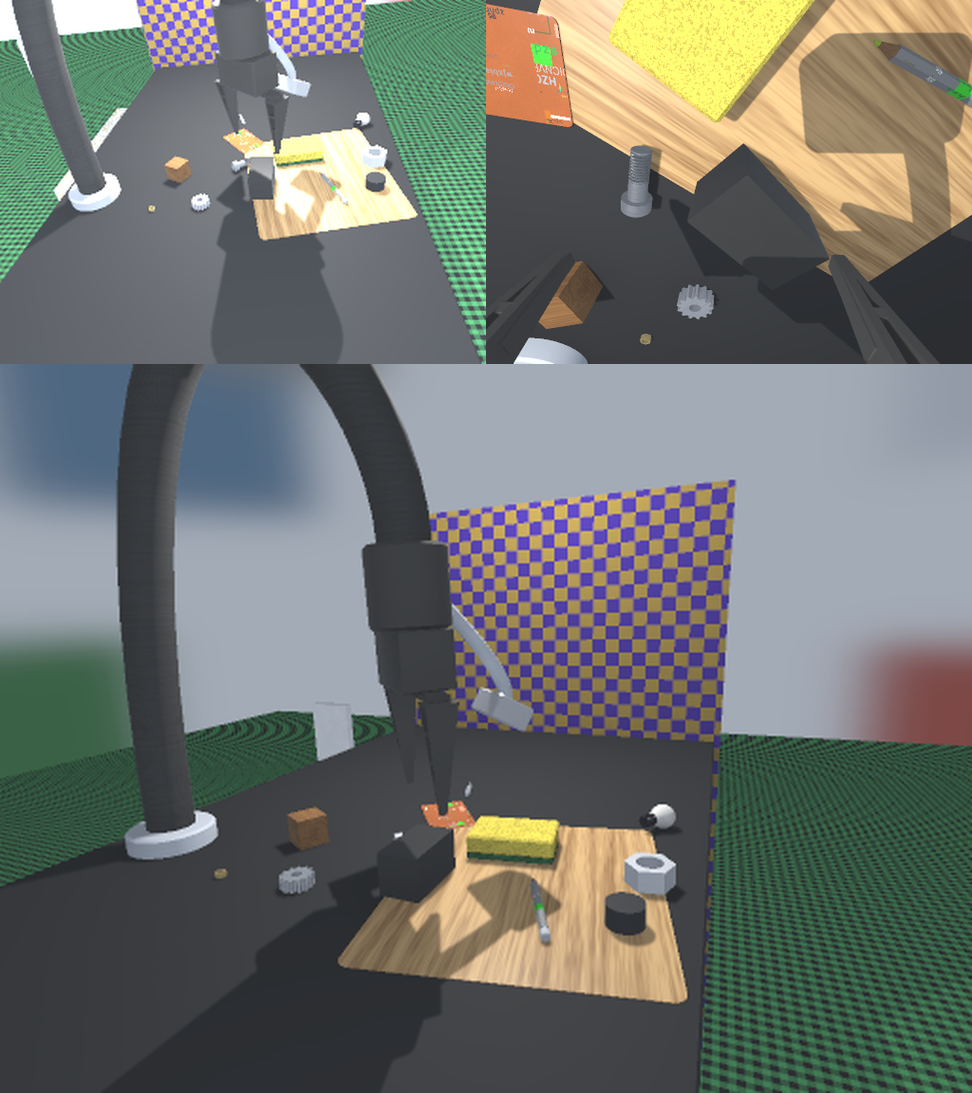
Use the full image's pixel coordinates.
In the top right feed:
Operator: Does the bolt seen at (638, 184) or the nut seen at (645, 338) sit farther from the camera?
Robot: nut
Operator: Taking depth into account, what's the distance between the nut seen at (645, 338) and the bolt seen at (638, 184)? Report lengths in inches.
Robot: 7.4
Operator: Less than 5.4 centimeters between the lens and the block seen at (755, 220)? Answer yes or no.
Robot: no
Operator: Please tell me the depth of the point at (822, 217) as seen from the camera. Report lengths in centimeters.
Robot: 17.2
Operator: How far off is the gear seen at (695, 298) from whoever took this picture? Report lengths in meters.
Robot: 0.200
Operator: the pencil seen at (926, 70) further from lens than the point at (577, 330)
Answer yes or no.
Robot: no
